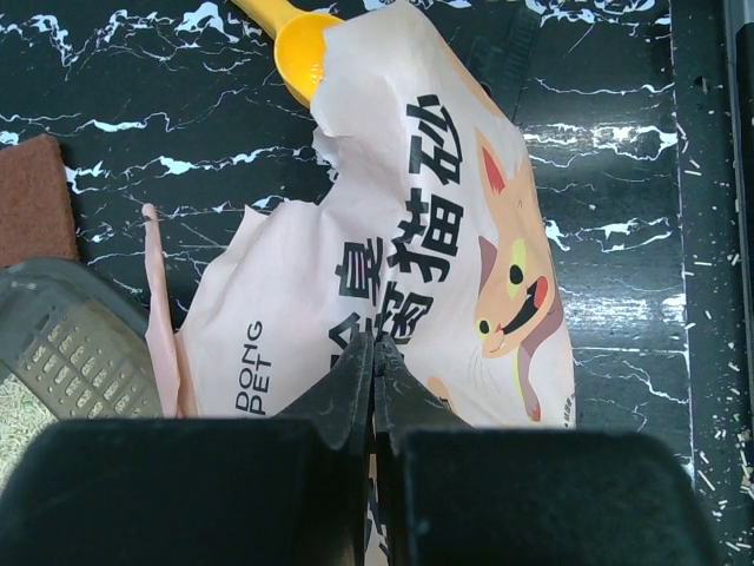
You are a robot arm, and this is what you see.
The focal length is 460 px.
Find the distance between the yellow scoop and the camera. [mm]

307 mm

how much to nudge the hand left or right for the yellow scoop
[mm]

left 55 mm

